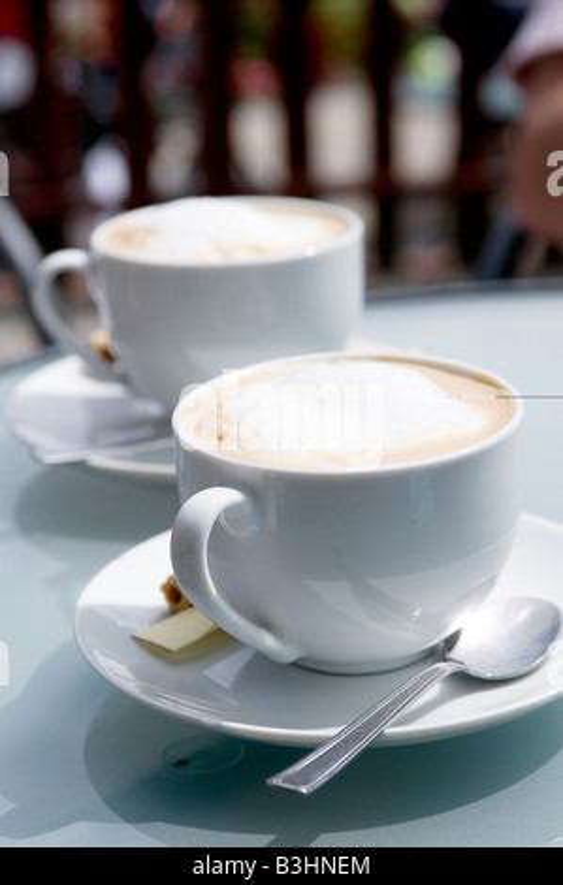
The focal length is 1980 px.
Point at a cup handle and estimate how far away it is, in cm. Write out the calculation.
Position in the image: (200, 573)
Edge pixels: (194, 496), (277, 661)
Span in pixels = sqrt((277 - 194)^2 + (661 - 496)^2) = 185 px
Actual span: about 5.1 cm
Distance from the camera = focal length * actual span / span in pixels = 1980 * 5.1 / 185 = 54.6 cm
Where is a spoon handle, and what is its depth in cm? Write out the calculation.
Position in the image: (356, 735)
Edge pixels: (285, 789), (454, 661)
Span in pixels = sqrt((454 - 285)^2 + (789 - 661)^2) = 212 px
Actual span: about 5.5 cm
Distance from the camera = focal length * actual span / span in pixels = 1980 * 5.5 / 212 = 51.4 cm
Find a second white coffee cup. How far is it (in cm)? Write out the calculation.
Position in the image: (213, 289)
Edge pixels: (40, 319), (364, 262)
Span in pixels = sqrt((364 - 40)^2 + (319 - 262)^2) = 329 px
Actual span: about 12.8 cm
Distance from the camera = focal length * actual span / span in pixels = 1980 * 12.8 / 329 = 77.0 cm
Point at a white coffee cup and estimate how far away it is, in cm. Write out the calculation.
Position in the image: (345, 537)
Edge pixels: (172, 552), (518, 514)
Span in pixels = sqrt((518 - 172)^2 + (552 - 514)^2) = 348 px
Actual span: about 9.6 cm
Distance from the camera = focal length * actual span / span in pixels = 1980 * 9.6 / 348 = 54.6 cm
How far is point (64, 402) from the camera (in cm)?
82.6
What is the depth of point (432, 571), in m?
0.546
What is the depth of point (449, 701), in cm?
54.5
